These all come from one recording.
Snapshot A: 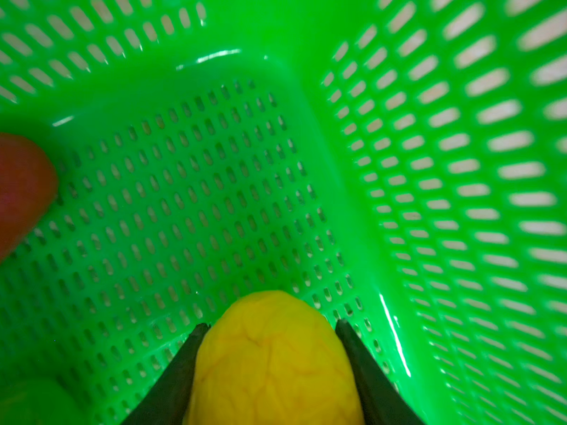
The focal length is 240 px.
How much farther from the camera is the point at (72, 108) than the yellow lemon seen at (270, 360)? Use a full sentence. The point at (72, 108) is farther from the camera than the yellow lemon seen at (270, 360) by 1.2 in.
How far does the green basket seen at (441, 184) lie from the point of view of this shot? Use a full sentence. The depth of the green basket seen at (441, 184) is 3.2 in.
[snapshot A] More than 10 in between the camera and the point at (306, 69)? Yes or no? No.
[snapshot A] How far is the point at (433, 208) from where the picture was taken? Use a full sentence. The point at (433, 208) sits 3.5 in from the camera.
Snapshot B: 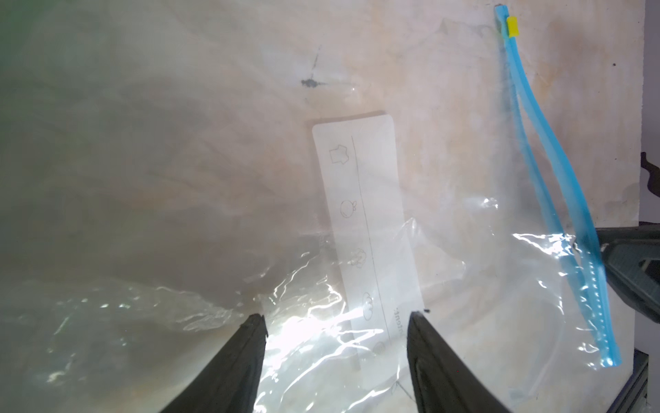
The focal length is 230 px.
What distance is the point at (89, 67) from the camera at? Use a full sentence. The point at (89, 67) has a depth from the camera of 3.1 in.
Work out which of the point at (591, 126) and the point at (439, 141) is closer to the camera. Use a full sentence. Looking at the point at (591, 126) and the point at (439, 141), the camera sits closer to the point at (439, 141).
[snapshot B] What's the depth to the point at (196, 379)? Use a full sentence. The point at (196, 379) sits 2.4 in from the camera.
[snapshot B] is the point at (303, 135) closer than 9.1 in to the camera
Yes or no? Yes.
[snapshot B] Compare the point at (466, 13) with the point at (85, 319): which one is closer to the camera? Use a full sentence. Between the point at (466, 13) and the point at (85, 319), the one that comes first in depth is the point at (85, 319).
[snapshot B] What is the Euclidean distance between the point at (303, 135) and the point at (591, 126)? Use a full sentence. From the point at (303, 135) to the point at (591, 126) it is 14.6 in.
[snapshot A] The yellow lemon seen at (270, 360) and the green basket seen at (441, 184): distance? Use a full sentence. Taking depth into account, the yellow lemon seen at (270, 360) and the green basket seen at (441, 184) are 2.9 in apart.
